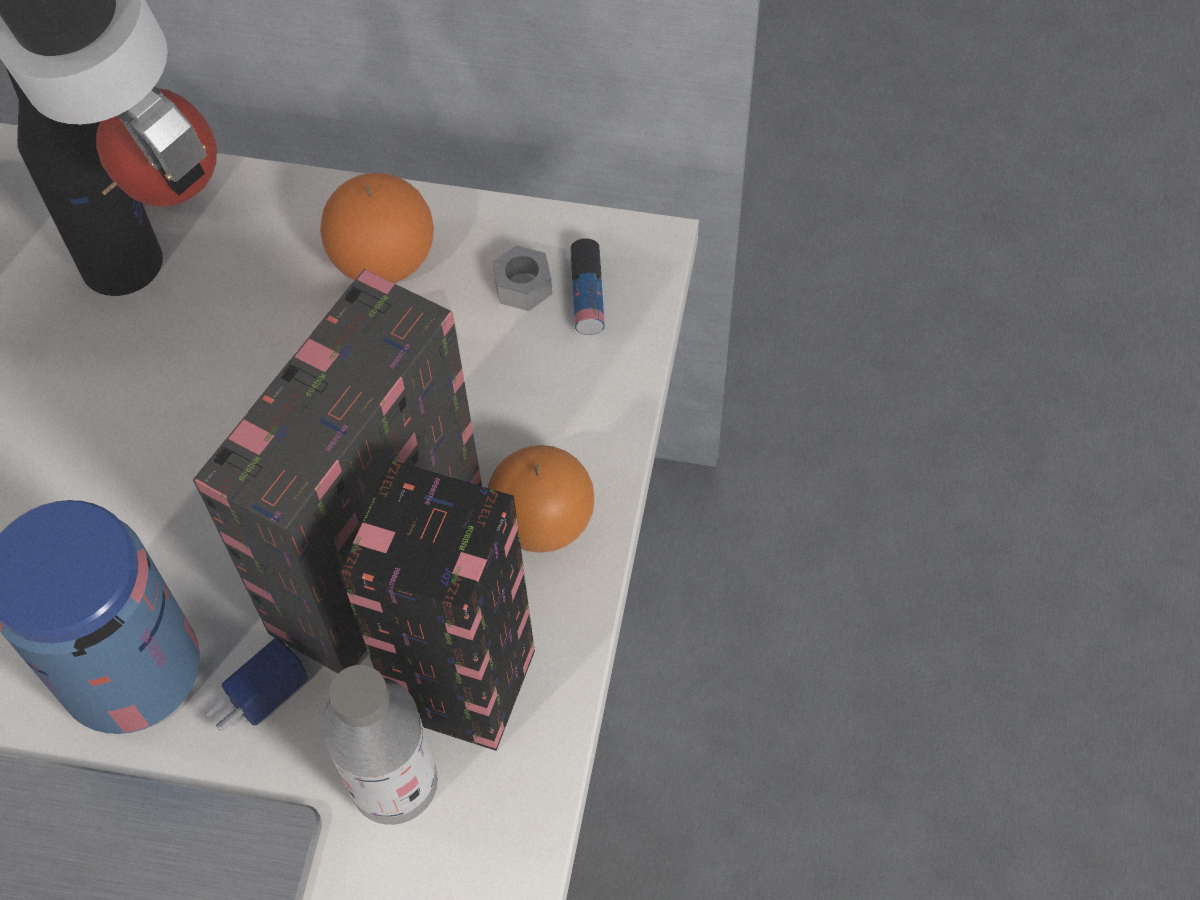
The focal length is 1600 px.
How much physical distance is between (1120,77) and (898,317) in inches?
21.81

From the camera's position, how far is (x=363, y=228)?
3.585ft

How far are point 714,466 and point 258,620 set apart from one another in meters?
1.05

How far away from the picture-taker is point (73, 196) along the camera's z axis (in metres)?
1.05

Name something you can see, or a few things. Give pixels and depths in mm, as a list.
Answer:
- box (444, 599): 798 mm
- battery (587, 287): 1121 mm

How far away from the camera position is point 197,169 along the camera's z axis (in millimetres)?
929

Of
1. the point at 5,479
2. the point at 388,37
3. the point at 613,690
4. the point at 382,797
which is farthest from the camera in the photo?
the point at 613,690

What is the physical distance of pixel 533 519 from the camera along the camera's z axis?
3.257 ft

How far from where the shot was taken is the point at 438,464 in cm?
97.6

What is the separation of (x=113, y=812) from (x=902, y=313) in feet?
4.64

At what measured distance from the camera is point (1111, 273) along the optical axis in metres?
2.14

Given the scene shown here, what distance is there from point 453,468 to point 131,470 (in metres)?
0.24

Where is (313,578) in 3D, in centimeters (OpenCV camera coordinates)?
(-15.9, 7.1, 88.4)

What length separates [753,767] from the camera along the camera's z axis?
1.81 metres

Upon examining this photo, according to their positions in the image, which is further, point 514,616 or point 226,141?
point 226,141

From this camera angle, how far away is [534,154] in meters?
1.55

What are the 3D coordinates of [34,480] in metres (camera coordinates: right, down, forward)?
(-0.381, 0.021, 1.075)

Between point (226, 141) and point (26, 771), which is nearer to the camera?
point (26, 771)
